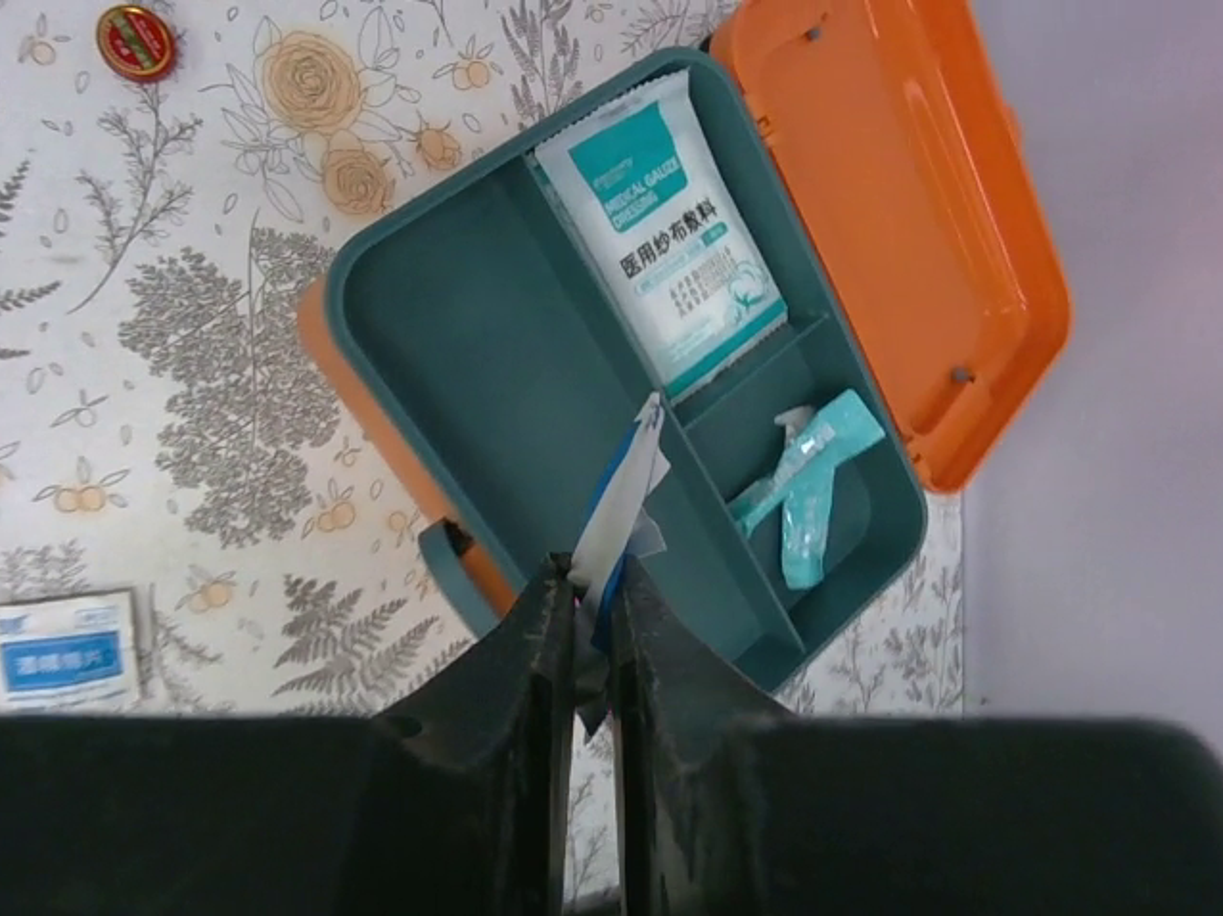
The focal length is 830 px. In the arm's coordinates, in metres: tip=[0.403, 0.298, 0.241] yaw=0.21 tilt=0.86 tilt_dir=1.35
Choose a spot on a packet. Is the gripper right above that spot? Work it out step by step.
Packet: at (631, 171)
Where the gripper would land: (437, 493)
Gap right in the image ≈ 0.073 m
Gap up in the image ≈ 0.102 m
Image right, in the arm's axes = (cos(yaw), sin(yaw)) = (cos(0.21), sin(0.21)) = (0.978, 0.208)
Image up, in the arm's axes = (-sin(yaw), cos(yaw)) = (-0.208, 0.978)
Move = gap right * image right + gap up * image up = 0.073 * (0.978, 0.208) + 0.102 * (-0.208, 0.978) = (0.050, 0.115) m
New position = tip + move = (0.403, 0.298) + (0.050, 0.115) = (0.453, 0.413) m
Distance to move = sqrt(0.050^2 + 0.115^2) = 0.125 m
Lined up (within 0.02 m)? 0.125 >= 0.02, so no
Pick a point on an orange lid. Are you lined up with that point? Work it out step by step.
Orange lid: at (861, 75)
Where the gripper would land: (437, 493)
Gap right in the image ≈ 0.209 m
Gap up in the image ≈ 0.165 m
Image right, in the arm's axes = (cos(yaw), sin(yaw)) = (cos(0.21), sin(0.21)) = (0.978, 0.208)
Image up, in the arm's axes = (-sin(yaw), cos(yaw)) = (-0.208, 0.978)
Move = gap right * image right + gap up * image up = 0.209 * (0.978, 0.208) + 0.165 * (-0.208, 0.978) = (0.170, 0.205) m
New position = tip + move = (0.403, 0.298) + (0.170, 0.205) = (0.573, 0.503) m
Distance to move = sqrt(0.170^2 + 0.205^2) = 0.266 m
Lined up (within 0.02 m)? 0.266 >= 0.02, so no
